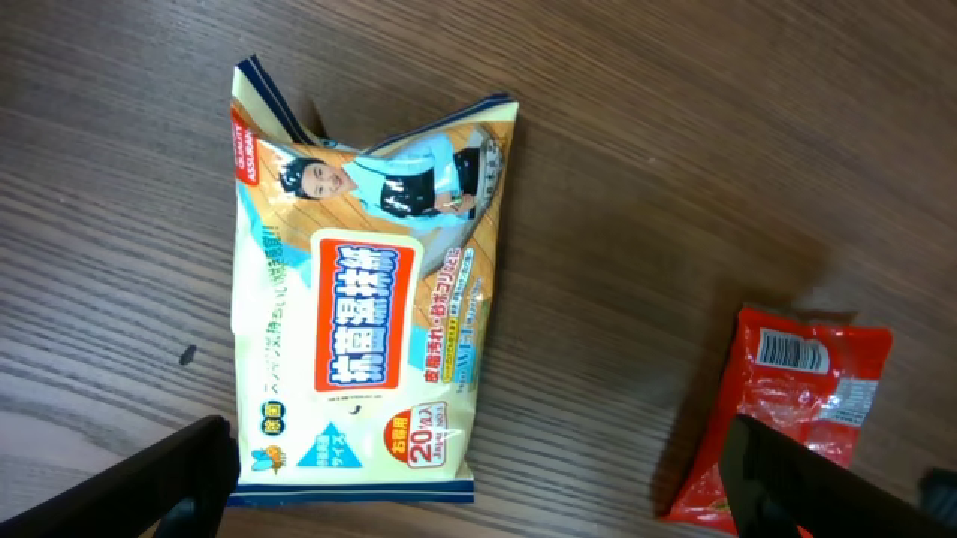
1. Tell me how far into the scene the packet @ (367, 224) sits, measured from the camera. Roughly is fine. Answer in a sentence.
The packet @ (367, 224) sits 21 cm from the camera.
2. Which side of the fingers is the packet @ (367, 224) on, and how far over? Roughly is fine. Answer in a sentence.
Laterally, the packet @ (367, 224) lies away from the gripper tips by 5 cm to the left.
